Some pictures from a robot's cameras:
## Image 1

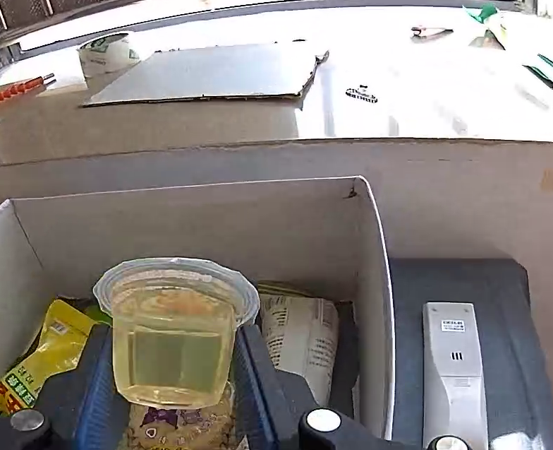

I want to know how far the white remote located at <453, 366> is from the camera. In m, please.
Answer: approximately 0.277 meters
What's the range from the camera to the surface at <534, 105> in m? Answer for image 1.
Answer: approximately 0.367 meters
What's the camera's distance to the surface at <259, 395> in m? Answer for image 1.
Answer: approximately 0.087 meters
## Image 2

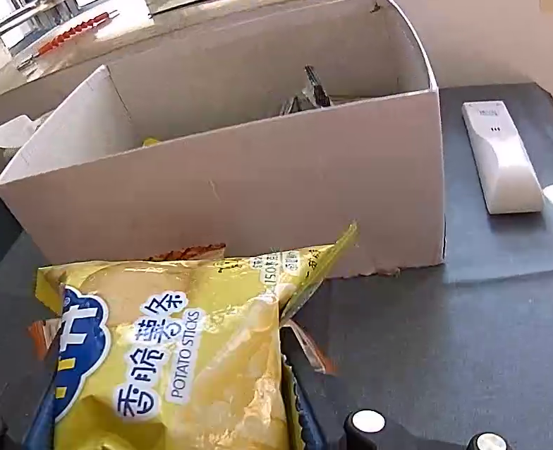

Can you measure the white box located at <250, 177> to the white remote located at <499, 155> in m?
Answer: approximately 0.192 meters
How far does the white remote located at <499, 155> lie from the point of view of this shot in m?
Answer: approximately 0.289 meters
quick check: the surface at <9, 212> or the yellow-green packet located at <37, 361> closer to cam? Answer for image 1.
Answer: the yellow-green packet located at <37, 361>
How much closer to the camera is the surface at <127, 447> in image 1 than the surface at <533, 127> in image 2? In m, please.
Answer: 0.089 meters
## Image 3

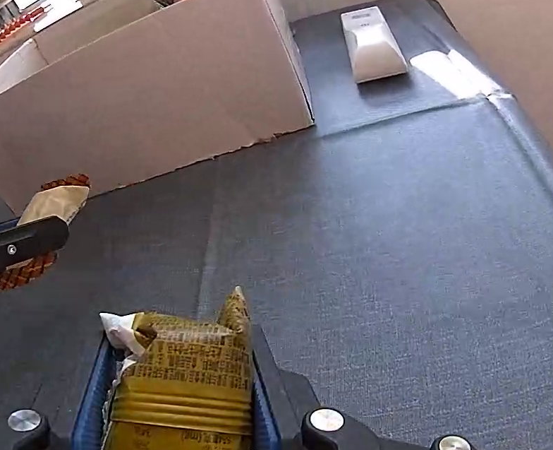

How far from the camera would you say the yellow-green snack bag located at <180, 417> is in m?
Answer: approximately 0.080 meters
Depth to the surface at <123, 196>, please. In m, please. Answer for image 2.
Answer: approximately 0.246 meters
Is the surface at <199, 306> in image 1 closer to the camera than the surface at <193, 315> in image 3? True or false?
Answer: true
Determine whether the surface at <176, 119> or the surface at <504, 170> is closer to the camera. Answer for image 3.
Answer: the surface at <504, 170>
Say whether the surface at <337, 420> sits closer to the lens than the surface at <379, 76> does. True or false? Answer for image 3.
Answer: true
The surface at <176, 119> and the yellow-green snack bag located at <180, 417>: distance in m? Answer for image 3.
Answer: approximately 0.254 meters
